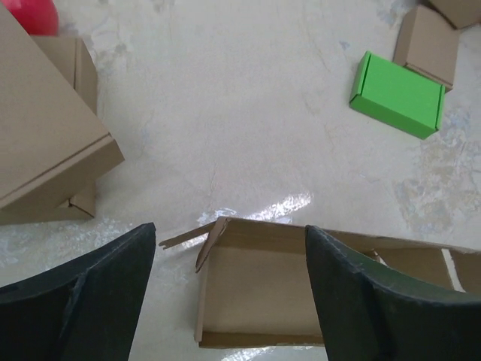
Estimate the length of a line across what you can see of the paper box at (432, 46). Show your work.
Physical span: about 9.7 cm
Endpoints: (400, 29), (456, 59)
Apparent span = sqrt((456 - 400)^2 + (59 - 29)^2) = 64 px
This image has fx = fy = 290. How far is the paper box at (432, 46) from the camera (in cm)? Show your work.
Depth = focal length * physical span / apparent span = 290 * 9.7 / 64 = 44.0 cm
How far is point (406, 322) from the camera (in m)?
0.06
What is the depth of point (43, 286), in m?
0.07
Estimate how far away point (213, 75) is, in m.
0.39
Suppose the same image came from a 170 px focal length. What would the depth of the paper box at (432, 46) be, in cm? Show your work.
Depth = focal length * physical span / apparent span = 170 * 9.7 / 64 = 25.8 cm
